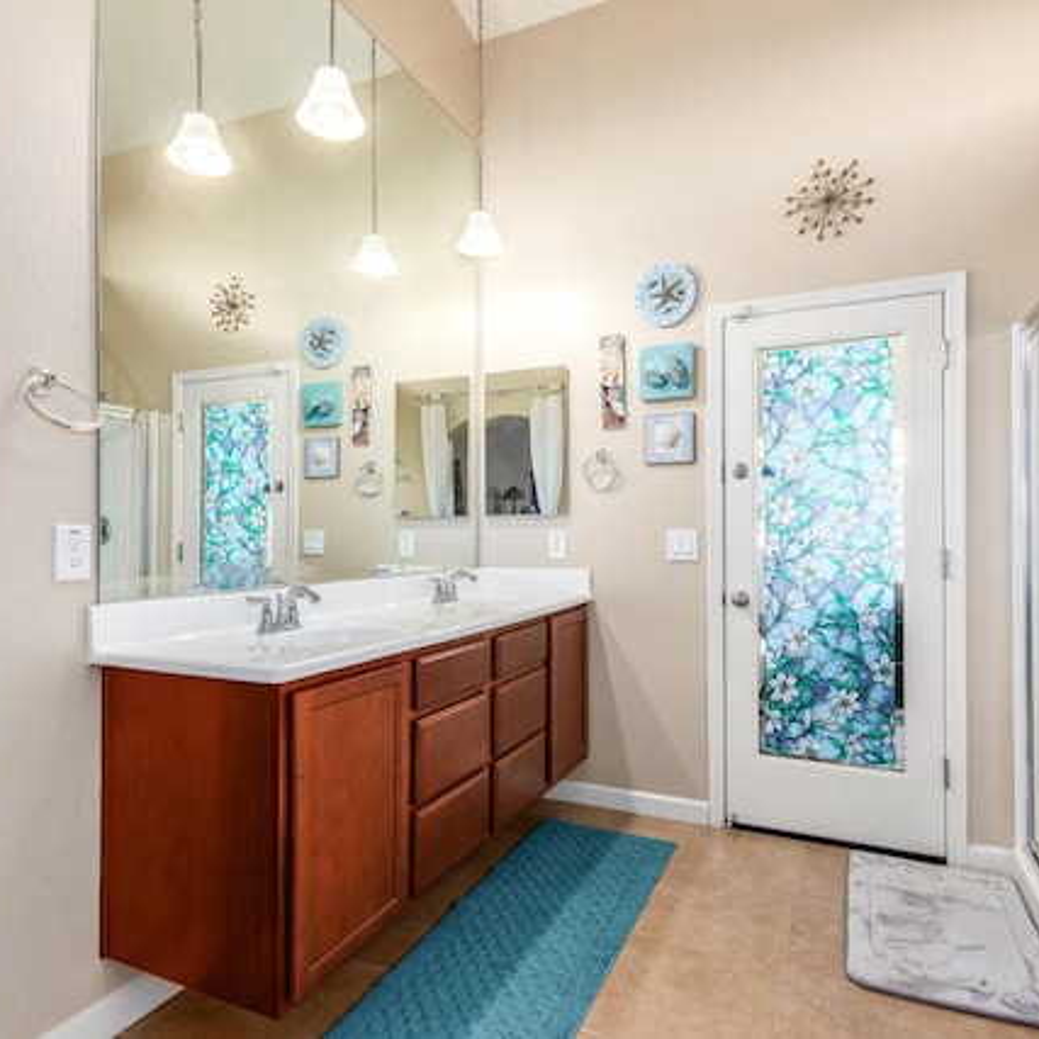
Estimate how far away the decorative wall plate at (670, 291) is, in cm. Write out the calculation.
Opposite edges: (666, 262), (666, 328)
Physical size ≈ 27.1 cm
Size in the image = 328 - 262 = 66 px
Focal length ≈ 700 px
Depth = focal length * physical size / size in the image = 700 * 27.1 / 66 = 287.4 cm
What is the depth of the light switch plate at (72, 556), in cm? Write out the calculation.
Opposite edges: (72, 523), (72, 582)
Physical size ≈ 13.2 cm
Size in the image = 582 - 523 = 59 px
Depth = focal length * physical size / size in the image = 700 * 13.2 / 59 = 156.6 cm
